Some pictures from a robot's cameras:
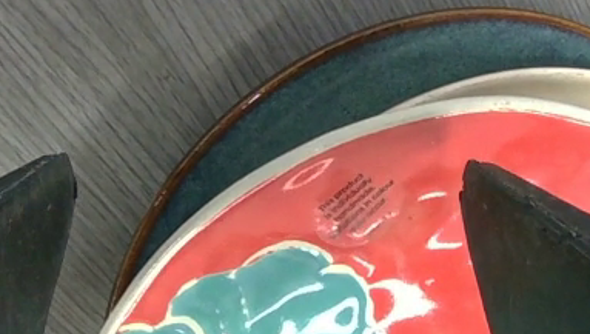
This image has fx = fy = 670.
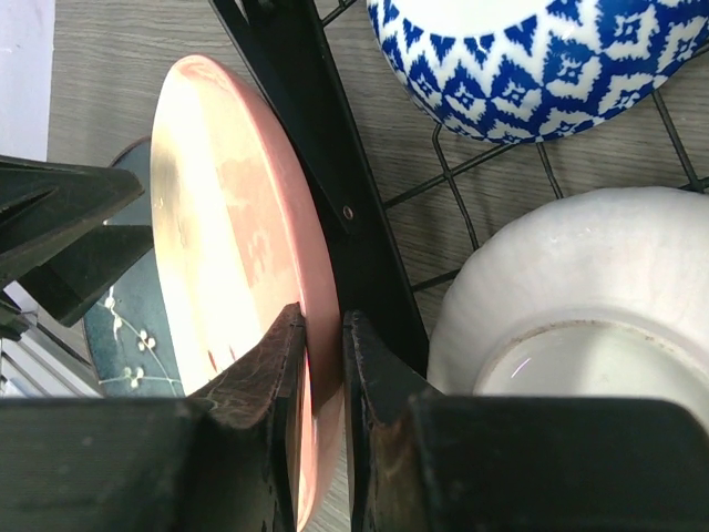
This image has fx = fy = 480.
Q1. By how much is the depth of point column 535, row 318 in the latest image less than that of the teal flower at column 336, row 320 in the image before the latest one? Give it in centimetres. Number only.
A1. 6.8

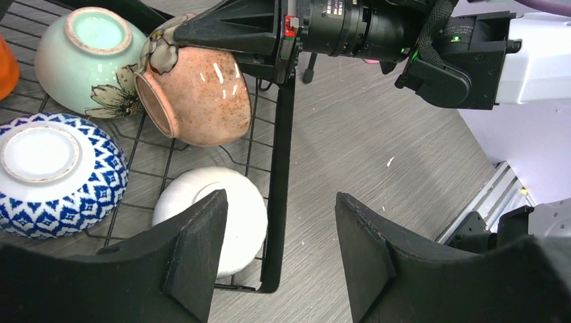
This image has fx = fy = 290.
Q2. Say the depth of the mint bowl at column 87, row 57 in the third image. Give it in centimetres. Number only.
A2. 26.3

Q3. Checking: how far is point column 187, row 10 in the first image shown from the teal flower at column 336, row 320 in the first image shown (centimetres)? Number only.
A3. 9.5

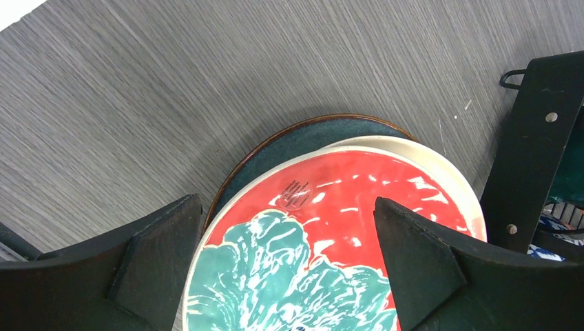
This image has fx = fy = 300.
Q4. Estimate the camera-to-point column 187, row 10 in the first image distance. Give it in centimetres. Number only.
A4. 18.4

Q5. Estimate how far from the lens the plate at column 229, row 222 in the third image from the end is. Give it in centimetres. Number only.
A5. 21.2

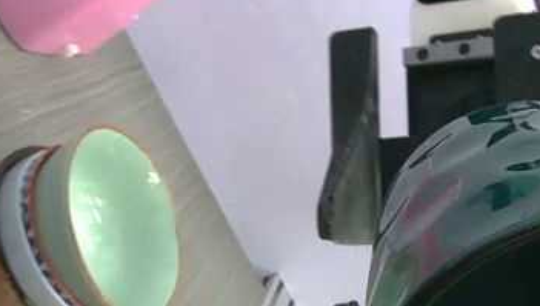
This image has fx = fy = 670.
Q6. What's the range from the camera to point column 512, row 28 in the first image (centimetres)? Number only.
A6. 18.4

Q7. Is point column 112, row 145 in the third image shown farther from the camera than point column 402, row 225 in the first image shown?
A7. Yes.

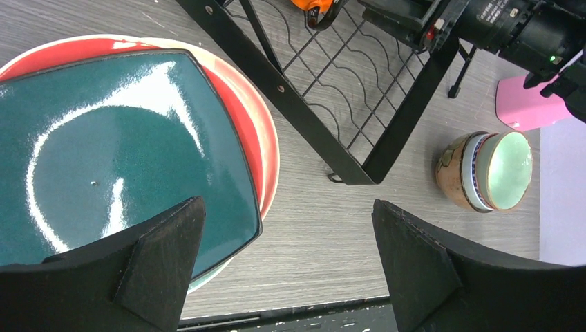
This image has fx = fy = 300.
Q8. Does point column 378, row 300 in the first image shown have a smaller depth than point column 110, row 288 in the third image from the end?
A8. No.

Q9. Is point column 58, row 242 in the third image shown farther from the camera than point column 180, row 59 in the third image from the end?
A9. Yes.

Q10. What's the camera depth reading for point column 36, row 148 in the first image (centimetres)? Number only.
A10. 18.5

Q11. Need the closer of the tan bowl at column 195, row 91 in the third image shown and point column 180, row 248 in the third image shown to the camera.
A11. point column 180, row 248 in the third image shown

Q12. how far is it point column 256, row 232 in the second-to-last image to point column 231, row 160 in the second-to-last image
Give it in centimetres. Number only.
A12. 9.6

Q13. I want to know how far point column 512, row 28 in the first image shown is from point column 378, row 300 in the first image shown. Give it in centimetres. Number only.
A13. 8.4

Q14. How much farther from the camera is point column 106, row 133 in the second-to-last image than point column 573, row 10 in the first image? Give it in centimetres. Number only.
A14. 19.9

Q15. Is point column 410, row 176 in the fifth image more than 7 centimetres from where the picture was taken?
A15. Yes.

